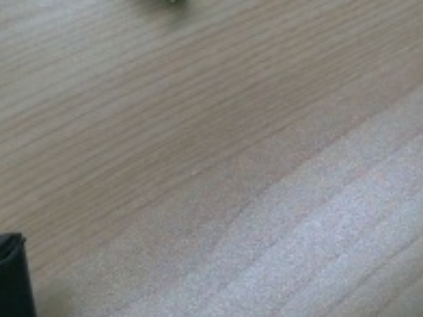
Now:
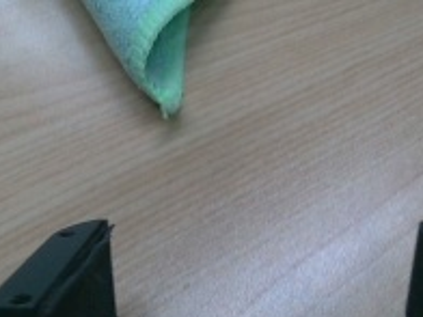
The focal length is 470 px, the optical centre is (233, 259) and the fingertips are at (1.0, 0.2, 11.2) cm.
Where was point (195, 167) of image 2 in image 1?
[205, 55]
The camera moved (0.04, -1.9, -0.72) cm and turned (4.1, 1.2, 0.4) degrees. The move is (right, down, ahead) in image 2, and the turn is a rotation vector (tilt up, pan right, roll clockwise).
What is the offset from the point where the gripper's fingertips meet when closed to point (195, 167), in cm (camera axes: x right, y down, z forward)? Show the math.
Same point in image 1: (205, 55)
Lens distortion: small
Without the rotation = (205, 55) rotated by (-4.1, -1.2, -0.4) degrees = (195, 94)
Shift in y = 94 − 167 = -73 px
Pixels from centre = 94 − 259 = -165 px
Depth = (focal length × move down − pixels from centre × move ahead) / shift = (470 × (-1.9) − (-165) × (-0.72)) / (-73) = (-893 − 118.8) / (-73) = -1011.8 / (-73) = 13.9 cm
Right of the camera = (x − centre x) × depth / focal length = (195 − 233) × 13.9 / 470 = -1.1 cm
Down from the camera = (y − centre y) × depth / focal length = (167 − 259) × 13.9 / 470 = -2.7 cm
Offset = (right, down, depth) − fingertips = (-1.1, -2.7, 13.9) − (1.0, 0.2, 11.2) = (-2.1, -2.9, 2.7) cm
Between the fingers? no
